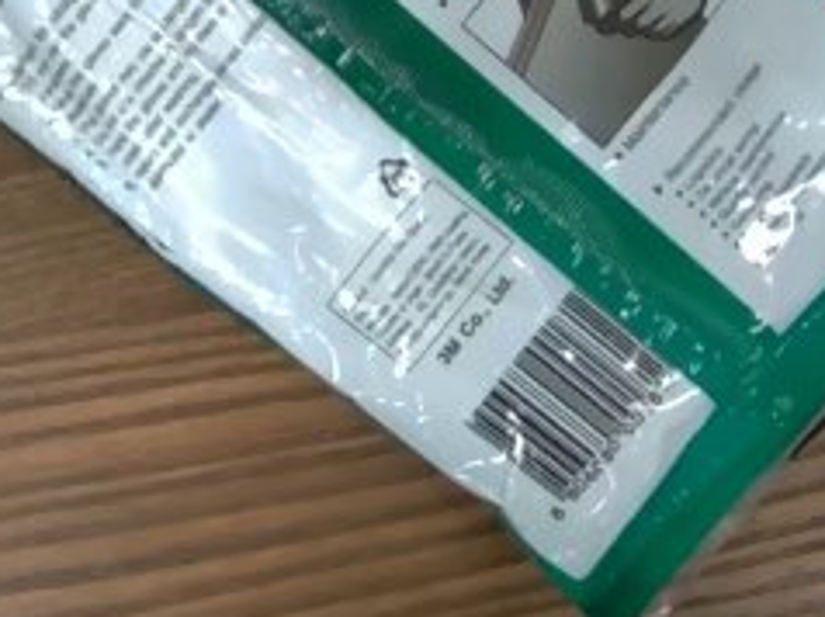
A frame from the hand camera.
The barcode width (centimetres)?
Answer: about 3.4 cm
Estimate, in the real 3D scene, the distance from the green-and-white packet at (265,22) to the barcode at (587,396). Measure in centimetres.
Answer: about 10.0 cm
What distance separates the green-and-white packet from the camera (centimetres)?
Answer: about 21.8 cm
